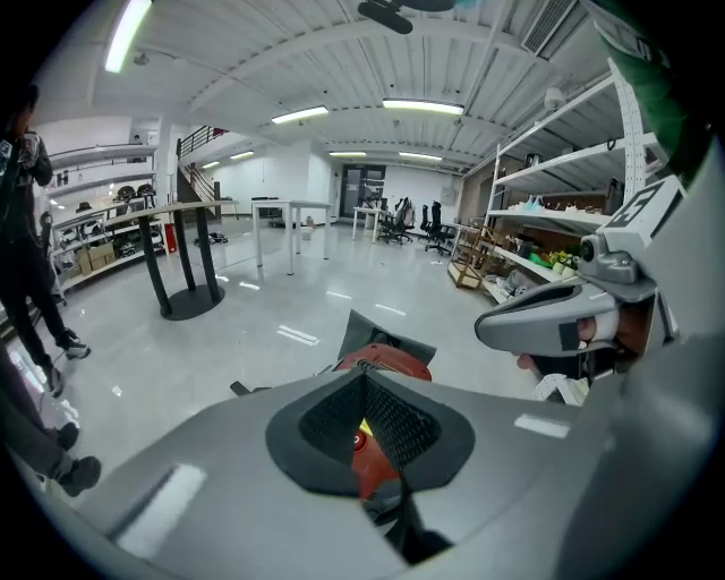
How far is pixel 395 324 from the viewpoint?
1178 mm

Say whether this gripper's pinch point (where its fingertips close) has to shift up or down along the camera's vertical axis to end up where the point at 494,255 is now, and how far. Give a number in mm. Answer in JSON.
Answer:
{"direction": "up", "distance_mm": 478}

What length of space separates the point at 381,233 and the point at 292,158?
11.612 feet

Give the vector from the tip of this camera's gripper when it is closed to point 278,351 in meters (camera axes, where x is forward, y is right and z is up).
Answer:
(0.716, -0.448, -0.287)

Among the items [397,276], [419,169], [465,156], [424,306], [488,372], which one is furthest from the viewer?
[419,169]

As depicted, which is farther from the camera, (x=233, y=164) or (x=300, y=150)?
(x=233, y=164)

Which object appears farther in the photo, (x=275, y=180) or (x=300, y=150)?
(x=275, y=180)

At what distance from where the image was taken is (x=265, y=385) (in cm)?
63.8

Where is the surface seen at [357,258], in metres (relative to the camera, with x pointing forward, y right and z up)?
(2.525, -0.060, 0.429)

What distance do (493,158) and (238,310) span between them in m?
5.61

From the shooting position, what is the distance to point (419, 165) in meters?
5.01

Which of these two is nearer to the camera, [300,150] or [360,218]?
[300,150]

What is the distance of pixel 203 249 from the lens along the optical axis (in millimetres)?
937

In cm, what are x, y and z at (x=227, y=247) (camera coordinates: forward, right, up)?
(248.1, -231.2, 69.2)

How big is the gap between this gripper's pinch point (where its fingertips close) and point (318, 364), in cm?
79.1

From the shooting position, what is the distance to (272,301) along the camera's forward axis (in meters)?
1.24

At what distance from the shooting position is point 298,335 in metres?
0.96

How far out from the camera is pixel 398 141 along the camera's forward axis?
12.801ft

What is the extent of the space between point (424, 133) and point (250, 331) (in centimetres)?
507.9

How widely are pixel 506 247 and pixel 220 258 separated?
11.389 ft

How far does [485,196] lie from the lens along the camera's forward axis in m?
2.62

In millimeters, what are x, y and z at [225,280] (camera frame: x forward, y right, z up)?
(1443, -1339, 72)

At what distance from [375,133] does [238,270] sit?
462.3 centimetres

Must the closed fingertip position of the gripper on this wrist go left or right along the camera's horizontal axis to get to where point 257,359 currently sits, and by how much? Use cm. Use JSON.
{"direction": "left", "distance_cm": 53.2}

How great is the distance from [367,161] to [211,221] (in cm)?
579.5

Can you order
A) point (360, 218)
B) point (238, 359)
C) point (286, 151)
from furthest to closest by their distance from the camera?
point (360, 218)
point (286, 151)
point (238, 359)

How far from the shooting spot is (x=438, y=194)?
524.1cm
